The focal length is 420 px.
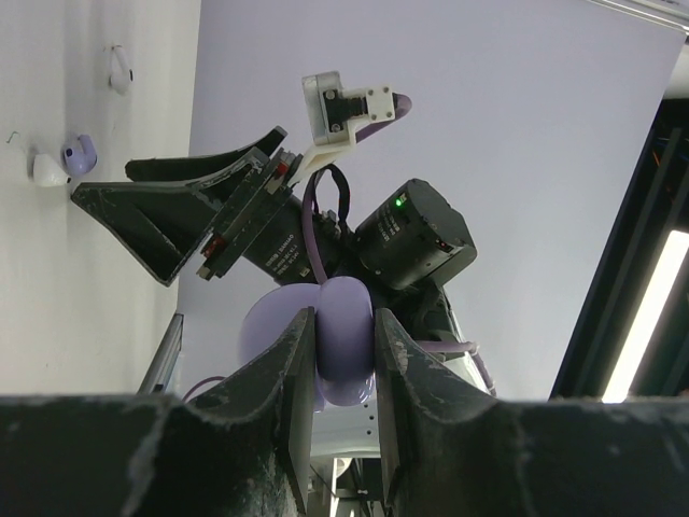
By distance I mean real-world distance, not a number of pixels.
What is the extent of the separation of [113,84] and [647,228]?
2.474 meters

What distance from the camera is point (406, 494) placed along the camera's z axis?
3.12 inches

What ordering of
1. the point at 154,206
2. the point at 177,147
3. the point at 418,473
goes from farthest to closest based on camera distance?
the point at 177,147, the point at 154,206, the point at 418,473

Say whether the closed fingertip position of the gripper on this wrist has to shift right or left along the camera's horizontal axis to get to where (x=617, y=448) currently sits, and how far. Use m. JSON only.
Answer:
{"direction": "right", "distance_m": 0.023}

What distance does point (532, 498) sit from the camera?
35 millimetres

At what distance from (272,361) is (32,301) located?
0.199 metres

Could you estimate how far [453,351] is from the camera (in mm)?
337

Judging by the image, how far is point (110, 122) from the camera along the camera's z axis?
0.303 m

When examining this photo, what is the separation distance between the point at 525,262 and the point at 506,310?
0.394 ft

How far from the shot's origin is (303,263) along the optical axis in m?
0.285

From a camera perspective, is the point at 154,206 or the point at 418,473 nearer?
the point at 418,473

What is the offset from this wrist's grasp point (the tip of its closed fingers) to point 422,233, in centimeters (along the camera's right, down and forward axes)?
(4.6, -3.4, 10.7)

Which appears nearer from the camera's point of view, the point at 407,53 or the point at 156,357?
the point at 156,357

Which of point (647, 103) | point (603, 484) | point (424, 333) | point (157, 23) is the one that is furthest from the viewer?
point (647, 103)

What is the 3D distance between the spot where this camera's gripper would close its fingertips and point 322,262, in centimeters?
13.8

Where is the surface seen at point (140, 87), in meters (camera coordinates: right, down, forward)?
(-0.185, -0.149, 0.366)

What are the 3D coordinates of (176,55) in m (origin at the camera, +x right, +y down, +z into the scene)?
(-0.209, -0.240, 0.495)

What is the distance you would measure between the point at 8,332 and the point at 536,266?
947 millimetres

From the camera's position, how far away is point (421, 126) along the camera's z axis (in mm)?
795

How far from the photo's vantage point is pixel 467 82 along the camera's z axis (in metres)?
0.786

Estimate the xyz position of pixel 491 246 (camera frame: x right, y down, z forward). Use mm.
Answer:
(302, -25, 905)

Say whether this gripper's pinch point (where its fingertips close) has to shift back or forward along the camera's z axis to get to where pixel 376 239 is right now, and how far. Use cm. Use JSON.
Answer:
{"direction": "forward", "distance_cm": 12.4}

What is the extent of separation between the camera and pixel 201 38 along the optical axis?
2.227 feet

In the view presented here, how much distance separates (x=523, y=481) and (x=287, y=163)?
0.810 feet

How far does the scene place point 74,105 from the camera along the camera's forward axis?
0.799 feet

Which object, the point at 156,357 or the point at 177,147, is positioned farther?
the point at 156,357
